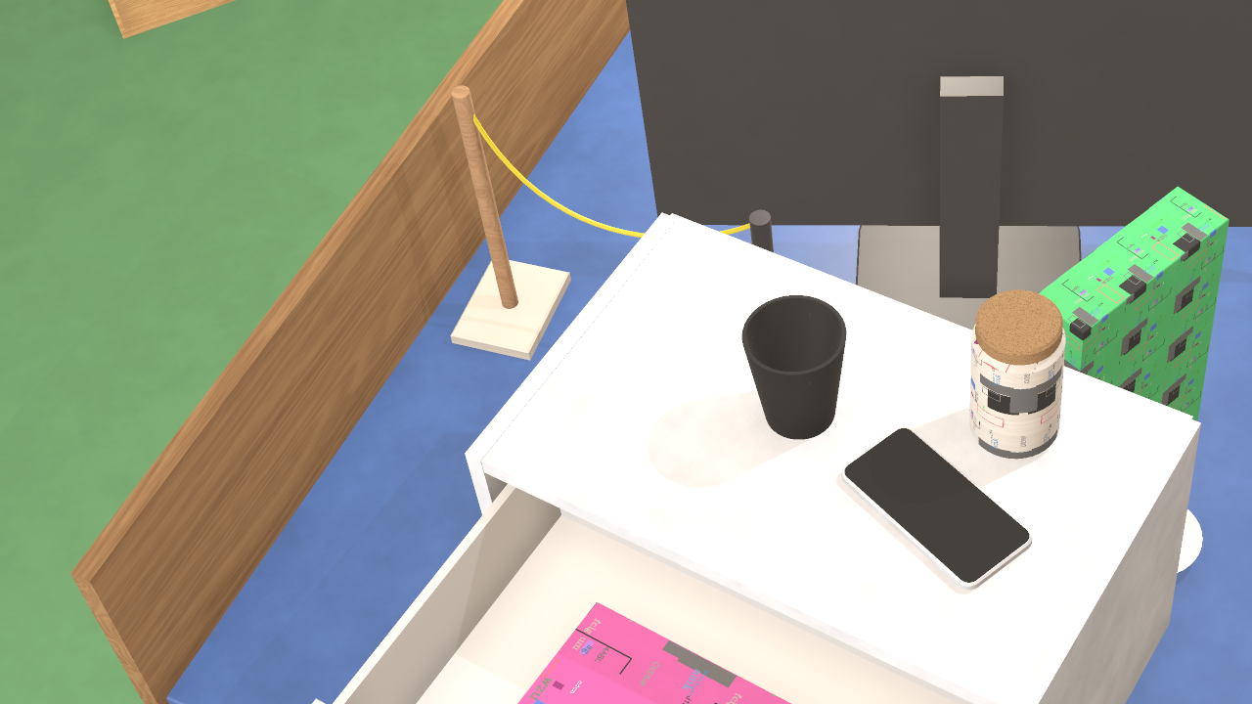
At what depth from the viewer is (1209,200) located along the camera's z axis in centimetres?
194.2

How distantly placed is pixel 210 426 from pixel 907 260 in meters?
0.714

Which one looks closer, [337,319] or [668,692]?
[668,692]

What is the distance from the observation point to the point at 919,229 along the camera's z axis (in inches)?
82.99

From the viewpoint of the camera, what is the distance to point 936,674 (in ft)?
4.818

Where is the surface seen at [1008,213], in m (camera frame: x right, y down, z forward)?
(0.363, -0.131, 1.984)

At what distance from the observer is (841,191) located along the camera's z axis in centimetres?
198.5

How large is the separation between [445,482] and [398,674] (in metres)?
0.393

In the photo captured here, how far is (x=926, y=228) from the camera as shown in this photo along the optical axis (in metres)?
2.108

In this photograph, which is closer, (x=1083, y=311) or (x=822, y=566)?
(x=822, y=566)

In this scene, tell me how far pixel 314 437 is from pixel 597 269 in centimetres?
35.2

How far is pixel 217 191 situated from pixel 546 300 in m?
1.206

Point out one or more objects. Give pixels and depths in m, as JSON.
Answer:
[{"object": "jar", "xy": [1016, 374], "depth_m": 1.495}, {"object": "cup", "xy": [796, 348], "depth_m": 1.618}]

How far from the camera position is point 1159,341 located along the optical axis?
173.6cm

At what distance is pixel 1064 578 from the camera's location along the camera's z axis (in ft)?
4.944

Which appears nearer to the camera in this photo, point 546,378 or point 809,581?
point 809,581

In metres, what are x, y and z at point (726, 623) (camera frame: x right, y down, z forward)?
(0.080, 0.217, 1.669)

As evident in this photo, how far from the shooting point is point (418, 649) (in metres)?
1.623
